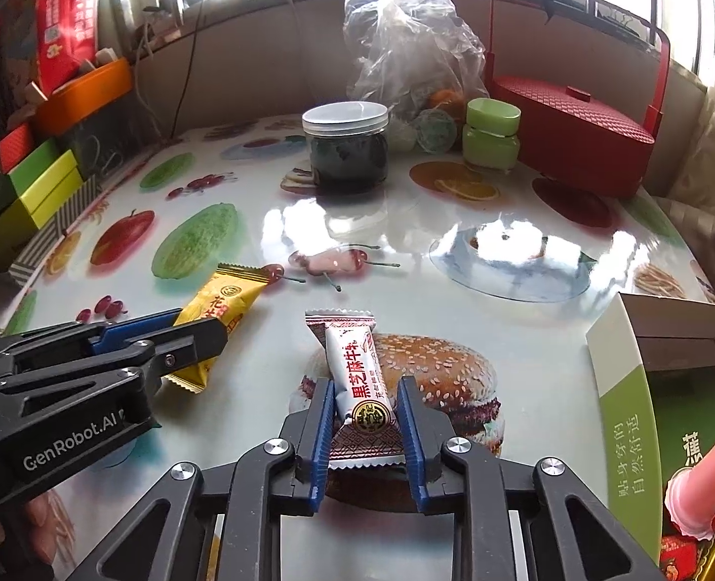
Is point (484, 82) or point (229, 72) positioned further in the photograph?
point (229, 72)

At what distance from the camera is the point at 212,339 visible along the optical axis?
12.9 centimetres

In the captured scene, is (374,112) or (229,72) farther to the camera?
(229,72)

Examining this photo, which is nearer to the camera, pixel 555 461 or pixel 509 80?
pixel 555 461

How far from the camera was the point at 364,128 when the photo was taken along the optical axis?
0.21m

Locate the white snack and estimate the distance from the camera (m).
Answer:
(361, 389), 0.115 m

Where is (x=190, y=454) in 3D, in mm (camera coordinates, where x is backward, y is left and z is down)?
(-115, 78, 75)

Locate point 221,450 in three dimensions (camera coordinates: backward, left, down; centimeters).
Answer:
(-11.7, 6.2, 7.1)

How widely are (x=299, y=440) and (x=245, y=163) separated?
31.3cm

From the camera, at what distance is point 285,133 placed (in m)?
0.36

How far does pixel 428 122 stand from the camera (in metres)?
0.27

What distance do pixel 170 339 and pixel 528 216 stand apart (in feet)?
0.80

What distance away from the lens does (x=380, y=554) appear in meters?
0.09

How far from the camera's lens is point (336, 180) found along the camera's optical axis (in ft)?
0.80

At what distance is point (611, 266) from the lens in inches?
6.69

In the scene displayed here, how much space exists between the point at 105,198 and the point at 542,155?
0.56m

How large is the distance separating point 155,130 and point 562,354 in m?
0.70

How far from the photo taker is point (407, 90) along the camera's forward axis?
260 mm

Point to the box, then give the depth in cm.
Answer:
[622,402], 9.1 cm
